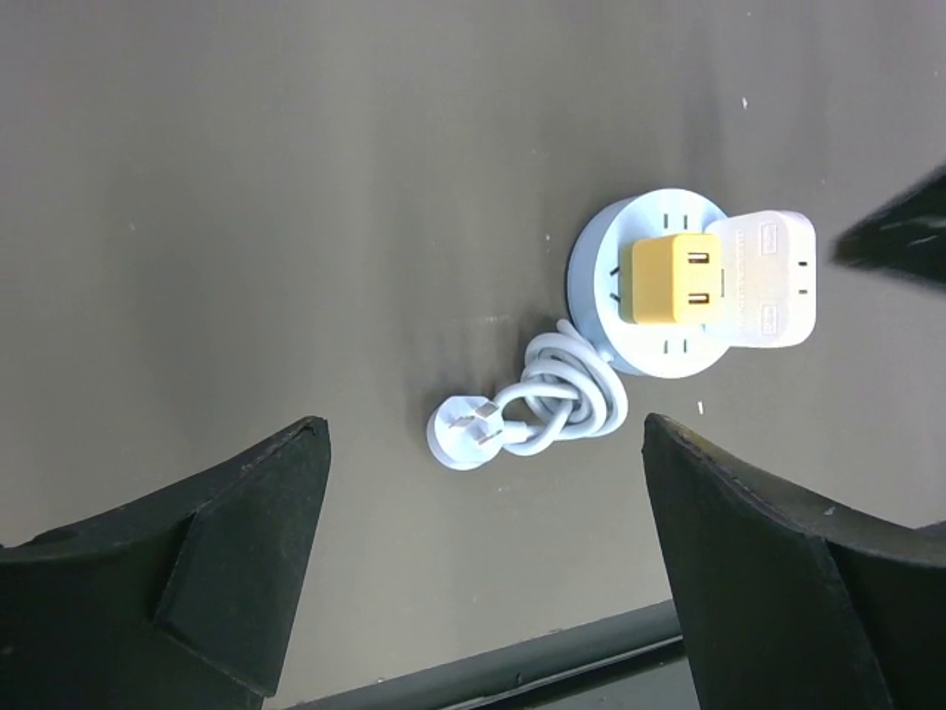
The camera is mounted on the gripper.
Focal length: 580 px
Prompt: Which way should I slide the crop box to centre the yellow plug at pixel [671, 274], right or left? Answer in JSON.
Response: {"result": "right"}

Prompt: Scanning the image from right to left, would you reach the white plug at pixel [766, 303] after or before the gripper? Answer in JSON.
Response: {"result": "before"}

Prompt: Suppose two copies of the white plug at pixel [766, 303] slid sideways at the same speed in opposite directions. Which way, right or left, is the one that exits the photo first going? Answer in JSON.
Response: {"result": "right"}

